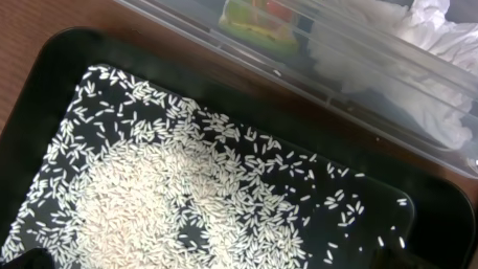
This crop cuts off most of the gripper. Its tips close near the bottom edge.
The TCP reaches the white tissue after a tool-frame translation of 14.8 centimetres to the right, 3.9 centimetres up and 13.8 centimetres forward.
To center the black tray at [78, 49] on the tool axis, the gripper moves 8.4 centimetres to the left and 3.1 centimetres up.
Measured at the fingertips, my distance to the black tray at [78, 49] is 17.6 centimetres.
